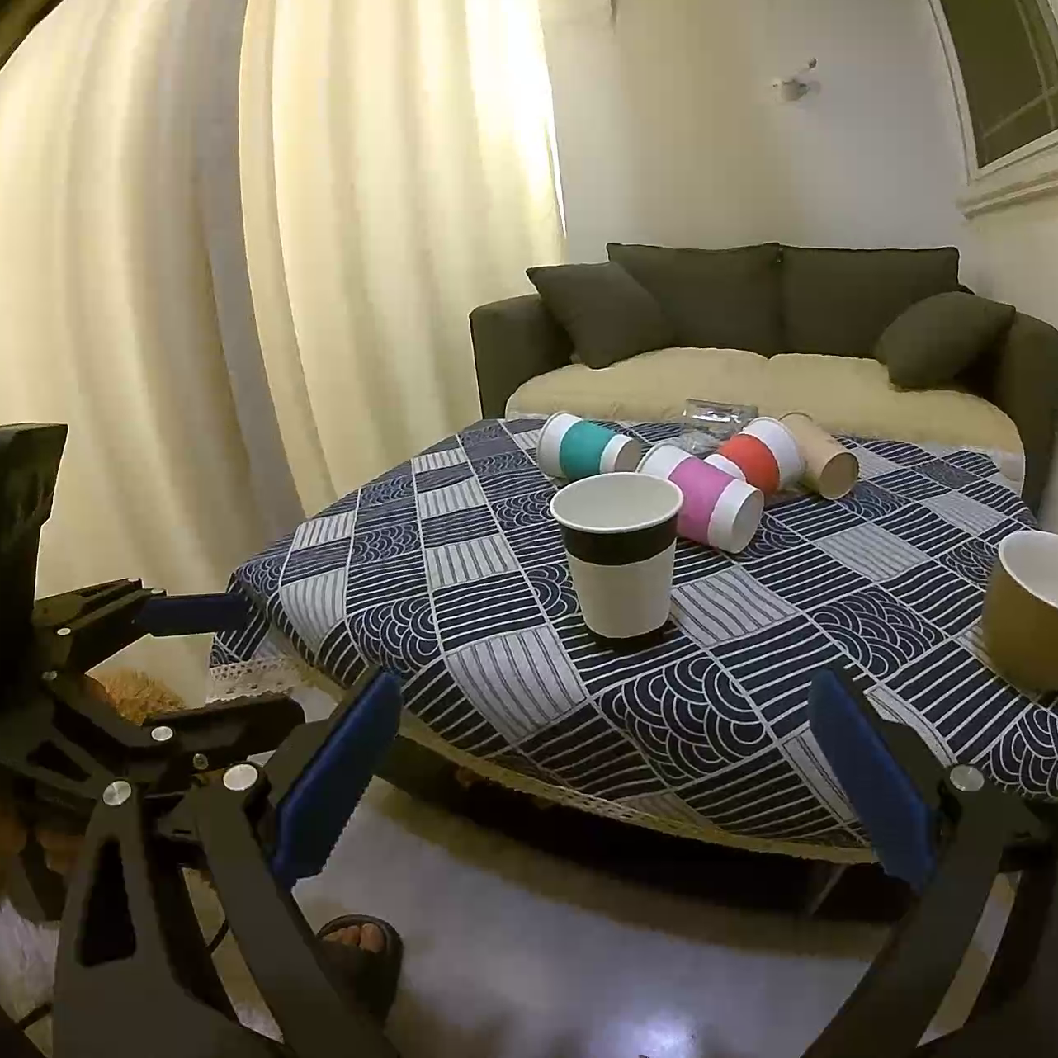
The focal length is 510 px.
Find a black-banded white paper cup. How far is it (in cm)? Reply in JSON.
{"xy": [617, 519], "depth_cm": 27.9}
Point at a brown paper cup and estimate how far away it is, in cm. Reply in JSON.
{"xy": [828, 464], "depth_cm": 43.4}
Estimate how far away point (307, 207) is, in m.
0.797
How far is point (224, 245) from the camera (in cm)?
59.5
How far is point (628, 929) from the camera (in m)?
0.457
